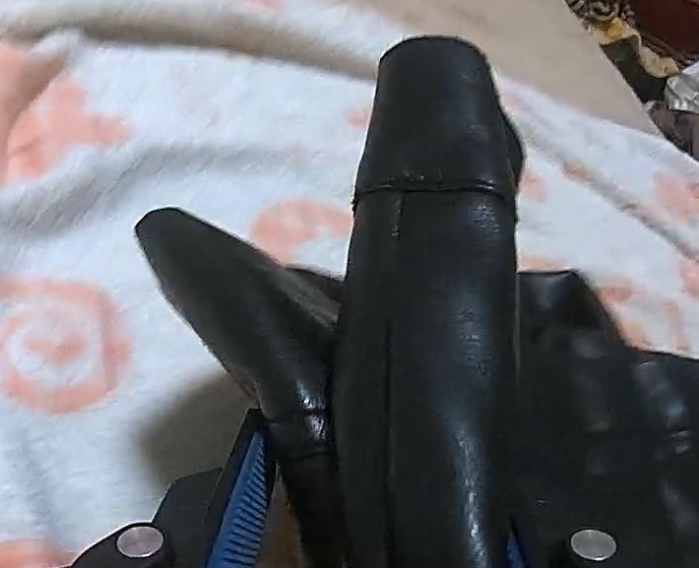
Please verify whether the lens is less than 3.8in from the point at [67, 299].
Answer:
Nope.
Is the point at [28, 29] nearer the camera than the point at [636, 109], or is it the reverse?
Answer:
The point at [28, 29].
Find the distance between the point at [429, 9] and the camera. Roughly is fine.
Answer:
25in.
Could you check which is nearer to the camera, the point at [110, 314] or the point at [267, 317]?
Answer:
The point at [267, 317].
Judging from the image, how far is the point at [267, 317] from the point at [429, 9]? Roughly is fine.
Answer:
25in.
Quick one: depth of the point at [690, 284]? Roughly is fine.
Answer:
21in.
